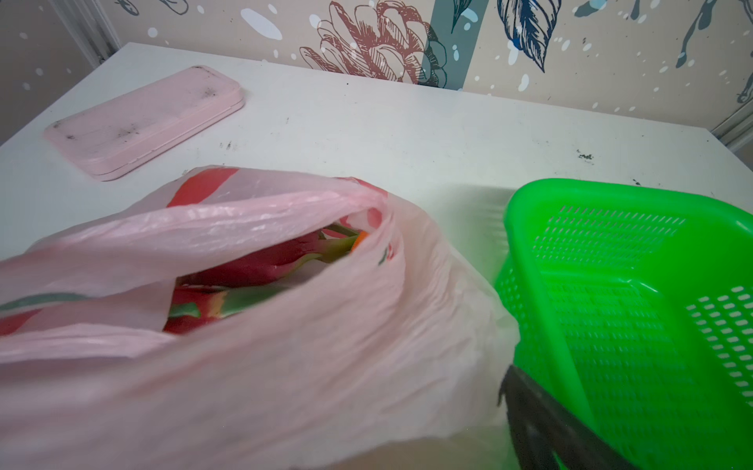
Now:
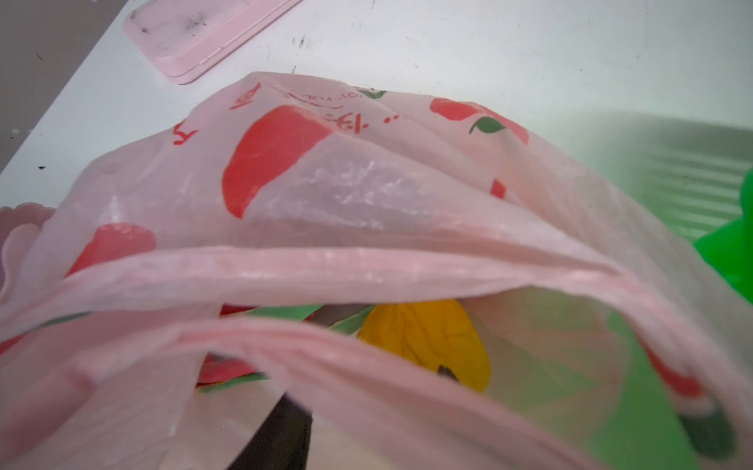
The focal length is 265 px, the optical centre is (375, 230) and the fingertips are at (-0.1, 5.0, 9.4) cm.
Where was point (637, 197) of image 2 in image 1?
[480, 235]
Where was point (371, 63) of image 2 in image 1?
[289, 160]
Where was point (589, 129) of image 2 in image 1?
[444, 196]
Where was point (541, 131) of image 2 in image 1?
[412, 198]
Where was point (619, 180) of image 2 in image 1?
[467, 225]
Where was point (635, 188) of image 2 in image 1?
[477, 229]
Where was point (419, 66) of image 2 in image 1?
[326, 161]
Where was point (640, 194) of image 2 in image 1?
[480, 232]
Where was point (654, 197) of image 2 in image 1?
[489, 234]
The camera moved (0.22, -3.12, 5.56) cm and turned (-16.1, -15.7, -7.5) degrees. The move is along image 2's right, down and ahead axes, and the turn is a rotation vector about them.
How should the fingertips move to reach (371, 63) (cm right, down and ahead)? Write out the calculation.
Same point in image 1: (289, 160)
Lens distortion: small
With the camera's turn undone = (289, 160) rotated by (16.1, 15.7, 7.5) degrees = (374, 70)
Shift in y = 70 − 63 = 7 px, too small to triangulate
Depth by eye ≈ 26.4 cm
Right of the camera ≈ -0.4 cm
Down from the camera ≈ -15.7 cm
Offset = (right, down, depth) − fingertips = (-0.4, -15.7, 26.4) − (-0.1, 5.0, 9.4) = (-0.3, -20.7, 17.0) cm
Would closing now pinch that exact spot? no
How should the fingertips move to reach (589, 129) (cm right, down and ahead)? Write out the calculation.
Same point in image 1: (444, 196)
Lens distortion: small
With the camera's turn undone = (444, 196) rotated by (16.1, 15.7, 7.5) degrees = (550, 122)
Shift in x = 550 − 589 = -39 px
Pixels from centre = 550 − 375 = 175 px
Depth = (focal length × move right − pixels from centre × move ahead) ÷ shift = (265 × 0.22 − 175 × 5.56) ÷ (-39) = (58.3 − 973) ÷ (-39) = -914.7 ÷ (-39) = 23.5 cm
Right of the camera ≈ 19.1 cm
Down from the camera ≈ -8.5 cm
Offset = (right, down, depth) − fingertips = (19.1, -8.5, 23.5) − (-0.1, 5.0, 9.4) = (19.2, -13.5, 14.1) cm
Would closing now pinch that exact spot? no
